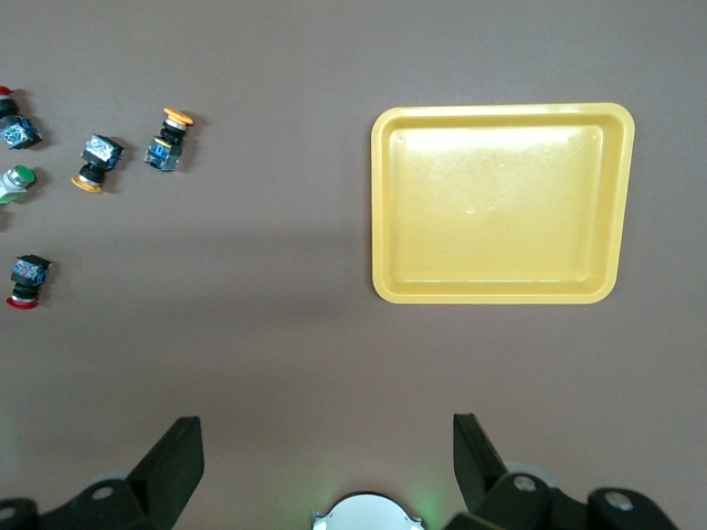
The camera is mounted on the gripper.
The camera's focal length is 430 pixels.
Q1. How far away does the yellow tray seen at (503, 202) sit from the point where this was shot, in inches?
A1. 23.2 inches

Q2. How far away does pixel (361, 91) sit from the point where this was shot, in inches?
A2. 22.4 inches

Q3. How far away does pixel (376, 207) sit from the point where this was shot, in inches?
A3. 22.8 inches

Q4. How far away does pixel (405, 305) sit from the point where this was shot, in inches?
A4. 24.9 inches

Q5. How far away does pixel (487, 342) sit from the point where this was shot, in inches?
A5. 25.1 inches

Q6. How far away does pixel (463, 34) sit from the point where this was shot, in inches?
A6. 21.4 inches

